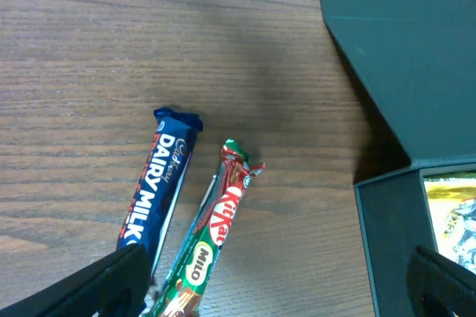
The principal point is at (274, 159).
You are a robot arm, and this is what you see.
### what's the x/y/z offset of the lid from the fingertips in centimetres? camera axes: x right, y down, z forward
(15.2, -8.7, 13.4)

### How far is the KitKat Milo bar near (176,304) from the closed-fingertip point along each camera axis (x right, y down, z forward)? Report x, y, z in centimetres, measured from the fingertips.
(-6.2, 5.9, 8.6)

